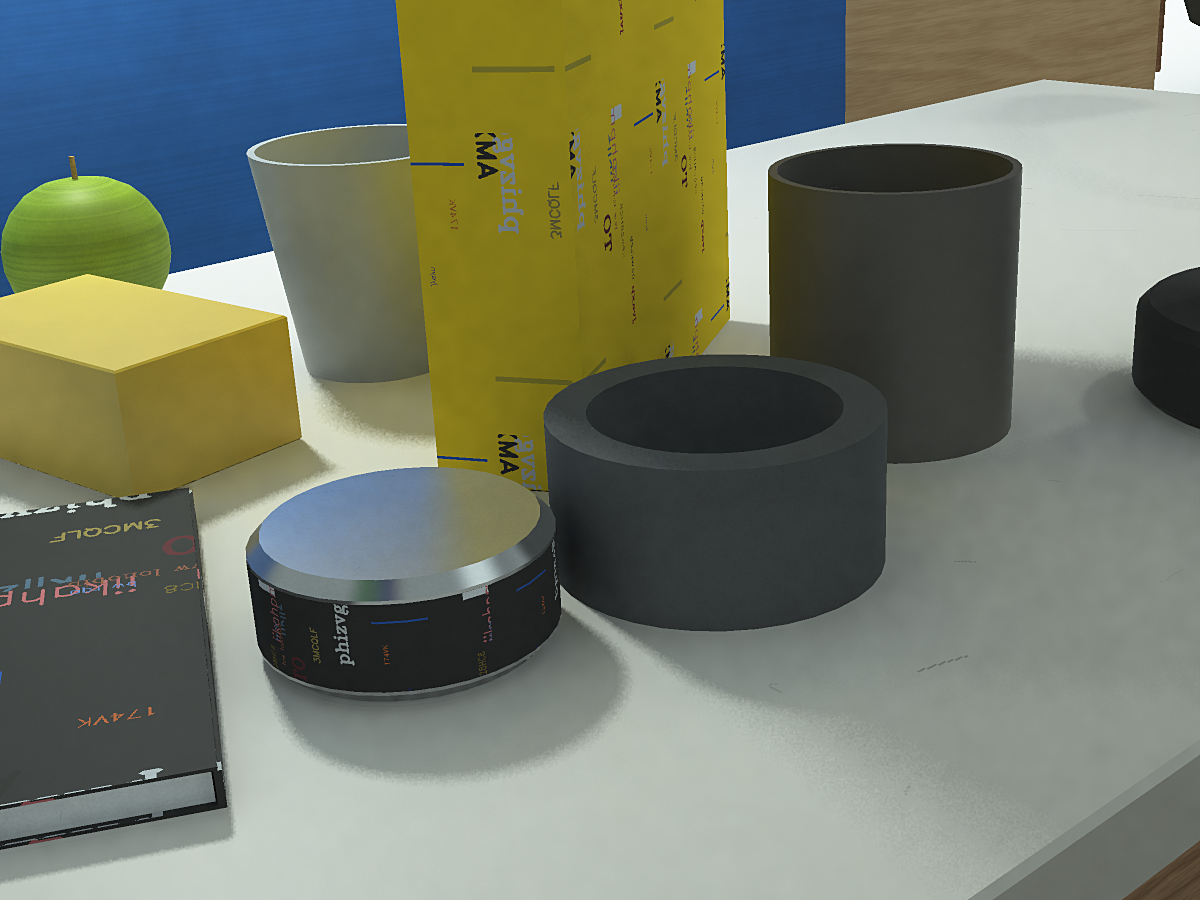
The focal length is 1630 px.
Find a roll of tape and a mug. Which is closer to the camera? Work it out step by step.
Roll of tape: at (723, 507), depth: about 43.8 cm
Mug: at (903, 283), depth: about 53.7 cm
Depths: 43.8 < 53.7
Closer: roll of tape
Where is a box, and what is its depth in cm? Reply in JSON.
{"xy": [140, 384], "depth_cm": 55.0}
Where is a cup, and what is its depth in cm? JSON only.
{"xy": [347, 248], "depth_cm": 64.2}
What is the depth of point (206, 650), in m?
0.433
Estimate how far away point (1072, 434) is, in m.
0.578
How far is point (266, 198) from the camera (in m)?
0.650
